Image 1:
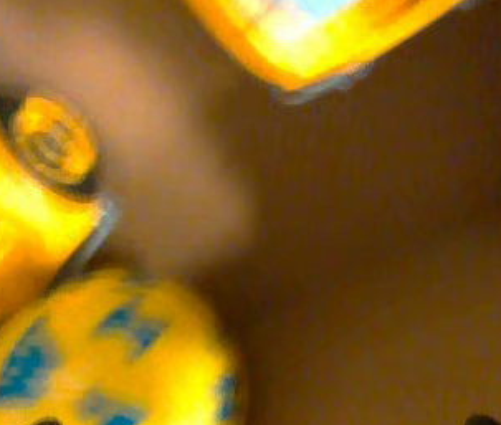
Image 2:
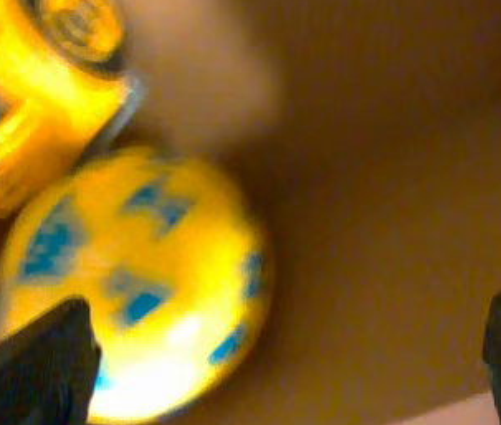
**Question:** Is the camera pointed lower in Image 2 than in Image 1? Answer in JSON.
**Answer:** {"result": "yes"}

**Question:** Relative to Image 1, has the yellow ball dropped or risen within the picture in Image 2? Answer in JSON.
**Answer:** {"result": "risen"}

